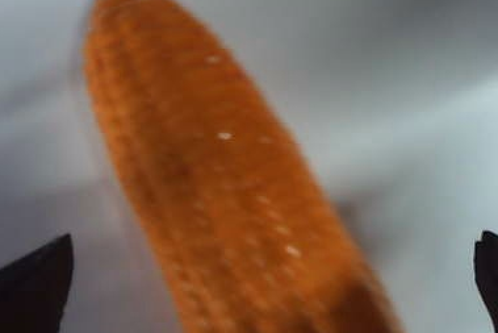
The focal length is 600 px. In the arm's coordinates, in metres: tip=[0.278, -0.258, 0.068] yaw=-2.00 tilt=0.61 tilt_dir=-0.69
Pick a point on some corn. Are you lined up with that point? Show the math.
Corn: pixel (241, 240)
Going straight down, the gripper lands at: (276, 254)
Error right in the picture ~ -0.009 m
Error up in the picture ~ 0.003 m
Picture right, in the arm's axes = (cos(yaw), sin(yaw)) = (cos(-2.00), sin(-2.00)) = (-0.416, -0.909)
Picture up, in the arm's axes = (-sin(yaw), cos(yaw)) = (0.909, -0.416)
Move = error right * picture right + error up * picture up = -0.009 * (-0.416, -0.909) + 0.003 * (0.909, -0.416) = (0.006, 0.007) m
Goal = tip + move = (0.278, -0.258) + (0.006, 0.007) = (0.284, -0.251) m
Length of the move = sqrt(0.006**2 + 0.007**2) = 0.009 m
Lined up (within 0.02 m)? 0.009 < 0.02, so yes
